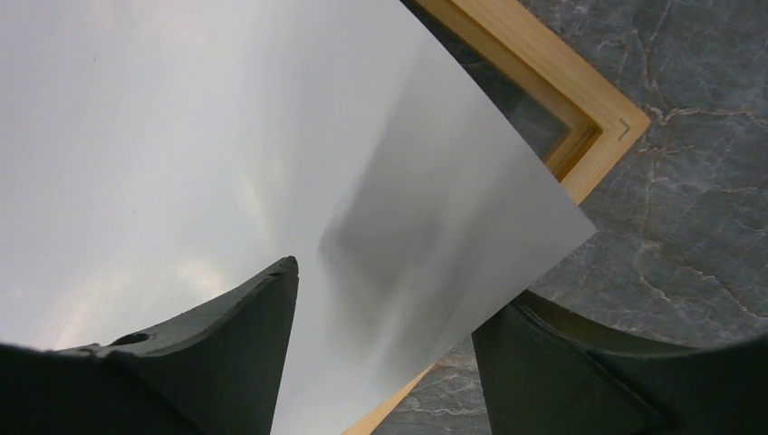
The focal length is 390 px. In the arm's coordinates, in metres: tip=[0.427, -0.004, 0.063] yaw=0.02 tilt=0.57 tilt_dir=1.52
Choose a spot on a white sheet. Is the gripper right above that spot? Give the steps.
White sheet: at (206, 118)
Spot straight below the gripper: (375, 220)
Error right in the picture ≈ -0.076 m
Error up in the picture ≈ 0.052 m
Picture right, in the arm's axes = (cos(yaw), sin(yaw)) = (cos(0.02), sin(0.02)) = (1.000, 0.020)
Picture up, in the arm's axes = (-sin(yaw), cos(yaw)) = (-0.020, 1.000)
Move = error right × picture right + error up × picture up = -0.076 × (1.000, 0.020) + 0.052 × (-0.020, 1.000) = (-0.077, 0.050) m
Goal = tip + move = (0.427, -0.004) + (-0.077, 0.050) = (0.350, 0.046) m
Distance to move = √((-0.077)² + 0.050²) = 0.092 m
Lined up (within 0.02 m)? 0.092 ≥ 0.02, so no
